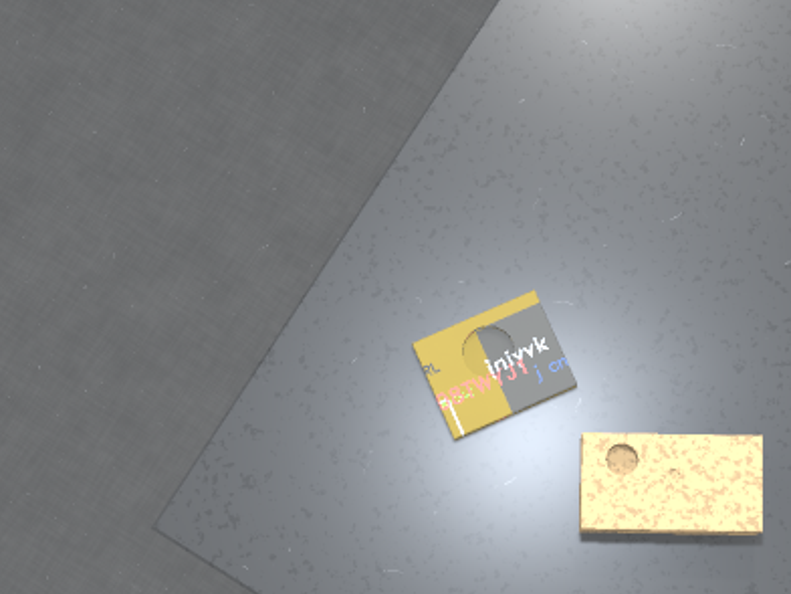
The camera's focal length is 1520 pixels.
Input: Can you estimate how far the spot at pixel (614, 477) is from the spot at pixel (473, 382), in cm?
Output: Approximately 9 cm
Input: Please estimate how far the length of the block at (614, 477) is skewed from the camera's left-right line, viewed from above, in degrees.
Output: Approximately 2°
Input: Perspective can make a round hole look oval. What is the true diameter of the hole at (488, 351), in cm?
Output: Approximately 3 cm
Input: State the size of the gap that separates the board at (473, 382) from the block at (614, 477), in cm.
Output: Approximately 3 cm
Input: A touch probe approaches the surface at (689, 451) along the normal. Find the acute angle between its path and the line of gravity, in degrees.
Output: Approximately 0°
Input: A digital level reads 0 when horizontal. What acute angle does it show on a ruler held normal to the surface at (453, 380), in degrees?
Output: Approximately 90°
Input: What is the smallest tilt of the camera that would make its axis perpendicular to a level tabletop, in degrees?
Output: Approximately 14°
